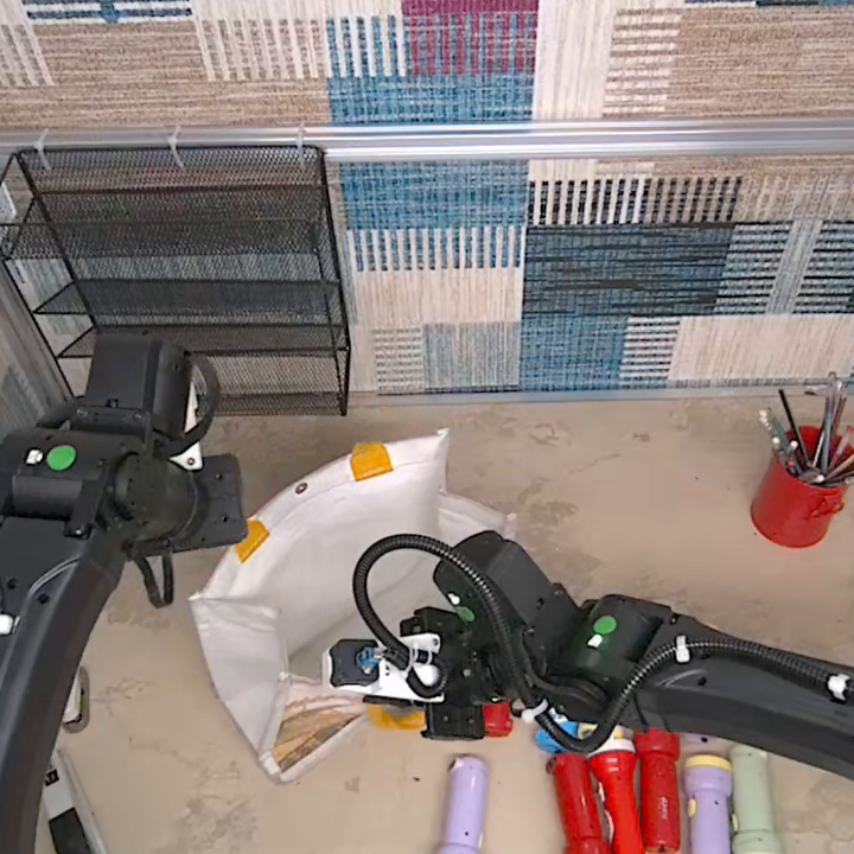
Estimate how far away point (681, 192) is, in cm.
104.3
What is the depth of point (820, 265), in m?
1.12
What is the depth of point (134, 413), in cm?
54.8
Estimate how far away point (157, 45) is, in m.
0.89
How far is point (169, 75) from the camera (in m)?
0.91
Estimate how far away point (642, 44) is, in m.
0.90
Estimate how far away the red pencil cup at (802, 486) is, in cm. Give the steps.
Actual size ≈ 14.7 cm
Edges: (774, 541), (830, 430)
Size in the image = sqrt((830 - 774)^2 + (541 - 430)^2) = 124 px
Focal length ≈ 900 px
Distance = focal length * actual size / size in the image = 900 * 14.7 / 124 = 106.7 cm
